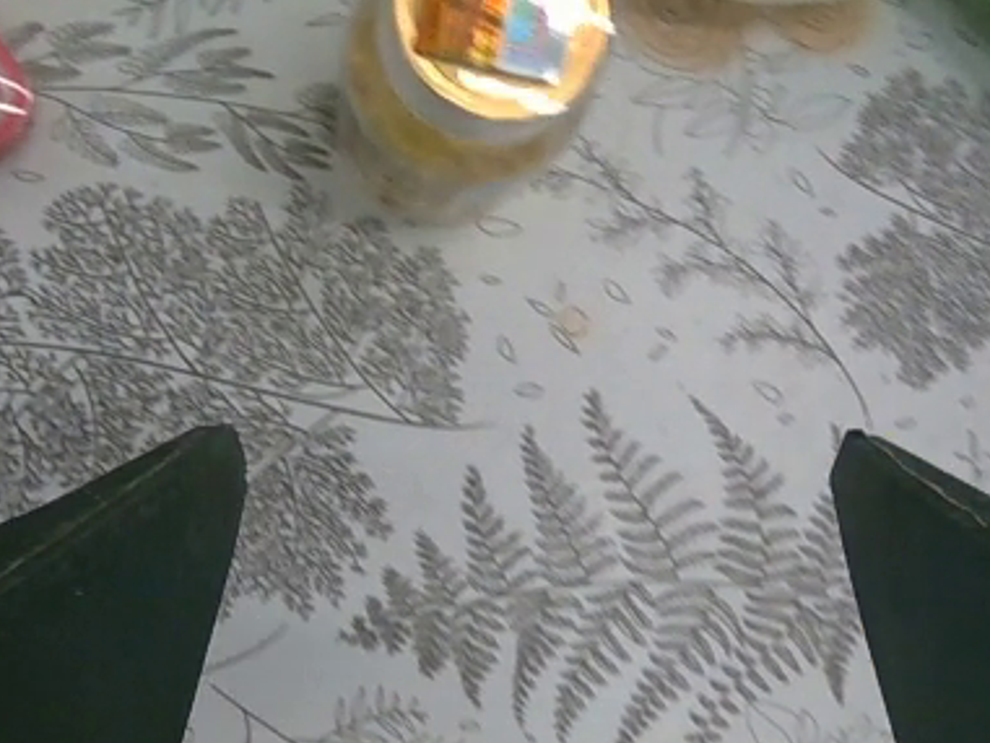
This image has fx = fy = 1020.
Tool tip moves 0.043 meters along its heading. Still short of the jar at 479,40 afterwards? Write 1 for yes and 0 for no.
1
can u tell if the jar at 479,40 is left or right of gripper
left
